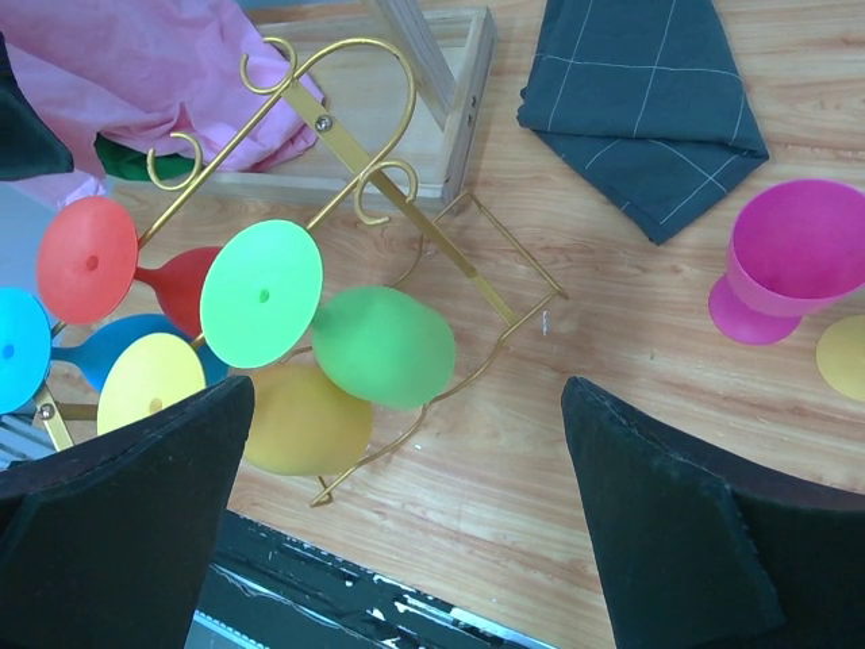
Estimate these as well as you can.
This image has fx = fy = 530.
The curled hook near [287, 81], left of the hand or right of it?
Left.
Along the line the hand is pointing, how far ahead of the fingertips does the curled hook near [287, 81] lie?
Roughly 202 mm.
